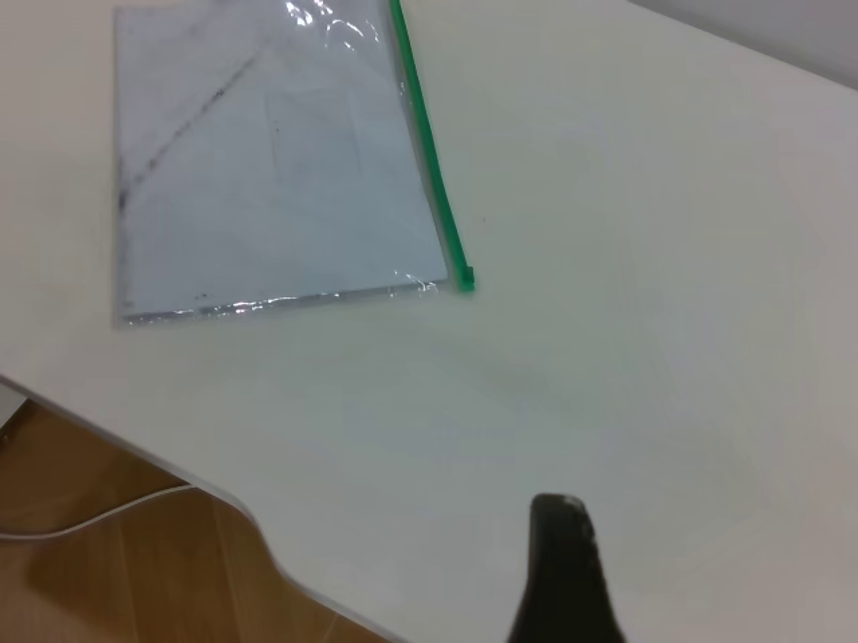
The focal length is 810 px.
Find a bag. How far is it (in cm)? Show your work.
Pixel: (270, 176)
Edge pixels: (116, 165), (432, 140)
Apparent size = sqrt((432 - 116)**2 + (165 - 140)**2) = 317 px
Actual size ~ 23.5 cm
Depth = focal length * actual size / apparent size = 810 * 23.5 / 317 = 60.0 cm
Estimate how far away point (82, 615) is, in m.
1.171
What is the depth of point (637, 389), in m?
0.537
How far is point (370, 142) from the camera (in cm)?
62.9
